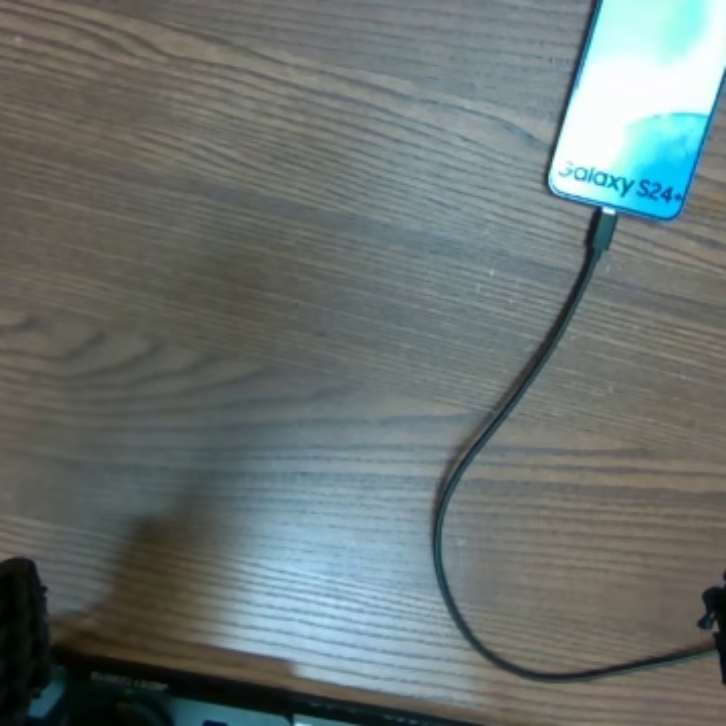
wrist cam: the phone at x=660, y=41 above or below the jaws' center line, how far
I need it in centimeters. Tell me briefly. A correction of 7.4 centimeters up.
If the gripper moves 50 centimeters in the direction it points, is it still short of the phone, or not? No.
Tell me the sideways distance I'd have to cover to line up with the phone. I need it in centimeters. Tell me briefly. Best guess: 15.0 centimeters right.
